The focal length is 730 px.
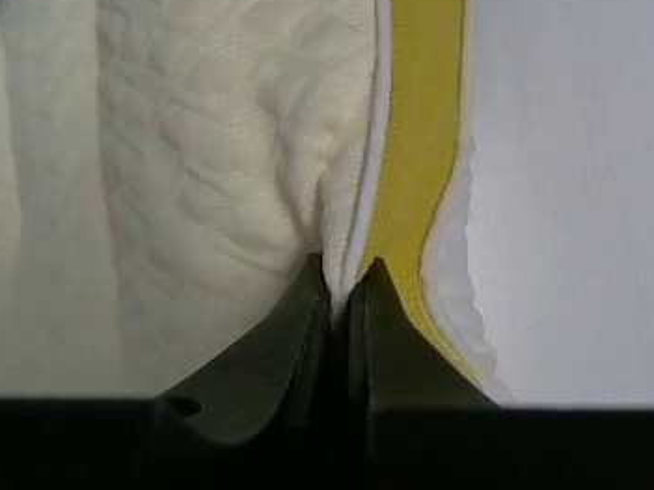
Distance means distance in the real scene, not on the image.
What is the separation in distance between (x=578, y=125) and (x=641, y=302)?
0.361 feet

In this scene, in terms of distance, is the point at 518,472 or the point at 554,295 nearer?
the point at 518,472

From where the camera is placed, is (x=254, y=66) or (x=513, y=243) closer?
(x=254, y=66)

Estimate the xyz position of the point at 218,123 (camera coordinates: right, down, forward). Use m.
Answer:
(-0.025, -0.028, 0.169)

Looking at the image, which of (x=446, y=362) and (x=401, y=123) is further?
(x=401, y=123)

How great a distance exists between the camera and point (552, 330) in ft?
1.345

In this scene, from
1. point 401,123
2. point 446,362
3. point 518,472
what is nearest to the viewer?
point 518,472

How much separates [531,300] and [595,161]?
9.1cm

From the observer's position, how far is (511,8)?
1.354 feet

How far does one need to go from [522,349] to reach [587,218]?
0.279 feet

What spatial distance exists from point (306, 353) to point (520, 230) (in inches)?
13.23

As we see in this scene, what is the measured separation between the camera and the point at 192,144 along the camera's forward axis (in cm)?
17.3

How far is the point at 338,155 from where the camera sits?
150mm

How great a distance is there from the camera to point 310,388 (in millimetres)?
85

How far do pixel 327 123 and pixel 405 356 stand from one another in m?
0.074

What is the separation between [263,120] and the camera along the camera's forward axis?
16.4cm

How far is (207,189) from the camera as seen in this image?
167mm

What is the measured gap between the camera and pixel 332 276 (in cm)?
12.7

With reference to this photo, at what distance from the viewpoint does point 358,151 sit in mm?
148

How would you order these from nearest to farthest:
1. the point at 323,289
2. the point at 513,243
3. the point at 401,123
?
the point at 323,289, the point at 401,123, the point at 513,243

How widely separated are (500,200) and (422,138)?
0.268m

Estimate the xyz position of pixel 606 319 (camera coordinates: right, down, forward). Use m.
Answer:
(0.162, 0.043, 0.413)

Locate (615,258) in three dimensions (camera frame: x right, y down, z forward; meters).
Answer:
(0.169, 0.007, 0.415)
